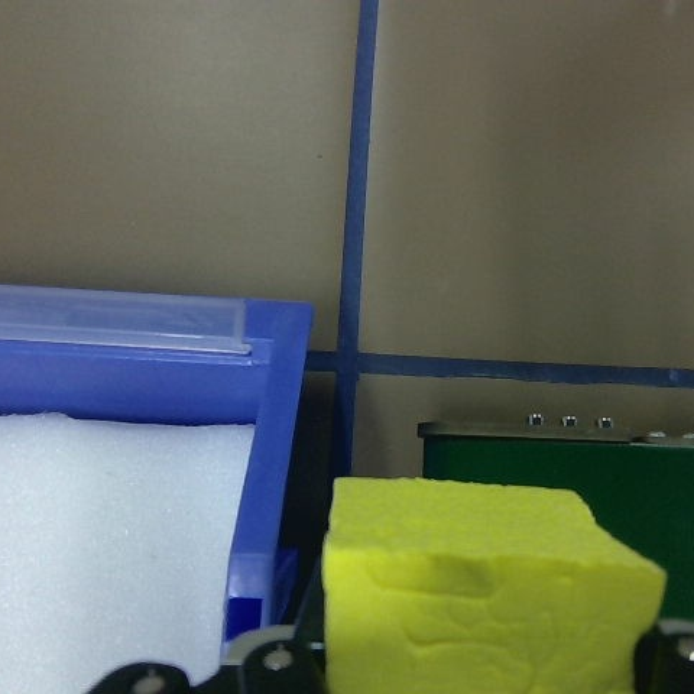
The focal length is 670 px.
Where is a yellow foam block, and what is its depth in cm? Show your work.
Pixel: (472, 589)
Opposite edges: (324, 585), (664, 585)
Size in the image = 664 - 324 = 340 px
Actual size: about 5.8 cm
Depth = focal length * actual size / size in the image = 670 * 5.8 / 340 = 11.4 cm
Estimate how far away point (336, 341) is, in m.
0.324
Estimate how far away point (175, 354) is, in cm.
25.0
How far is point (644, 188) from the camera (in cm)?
35.6
